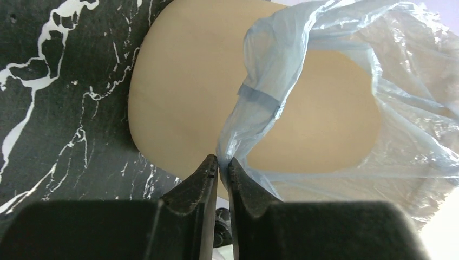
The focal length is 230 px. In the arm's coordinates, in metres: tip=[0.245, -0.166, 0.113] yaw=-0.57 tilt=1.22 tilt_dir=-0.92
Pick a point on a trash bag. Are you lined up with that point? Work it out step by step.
Trash bag: at (368, 29)
Going straight down, the gripper lands at: (82, 106)
Offset right in the picture ~ 0.117 m
Offset up in the picture ~ 0.023 m
Picture right, in the arm's axes = (cos(yaw), sin(yaw)) = (cos(-0.57), sin(-0.57)) = (0.842, -0.540)
Picture up, in the arm's axes = (-sin(yaw), cos(yaw)) = (0.540, 0.842)
Move = offset right * picture right + offset up * picture up = 0.117 * (0.842, -0.540) + 0.023 * (0.540, 0.842) = (0.111, -0.044) m
Target = tip + move = (0.245, -0.166) + (0.111, -0.044) = (0.356, -0.210) m
Length of the move = sqrt(0.111**2 + (-0.044)**2) = 0.119 m
Lined up (within 0.02 m)? 0.119 >= 0.02, so no
